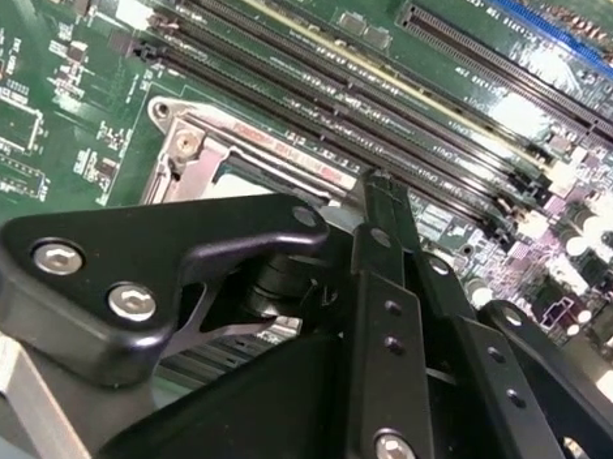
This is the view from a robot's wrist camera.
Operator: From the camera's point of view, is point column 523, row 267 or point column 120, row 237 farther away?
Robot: point column 523, row 267
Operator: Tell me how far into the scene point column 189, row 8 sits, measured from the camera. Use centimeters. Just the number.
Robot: 16.5
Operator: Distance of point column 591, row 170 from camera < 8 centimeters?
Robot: nope
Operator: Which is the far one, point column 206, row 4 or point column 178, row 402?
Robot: point column 206, row 4
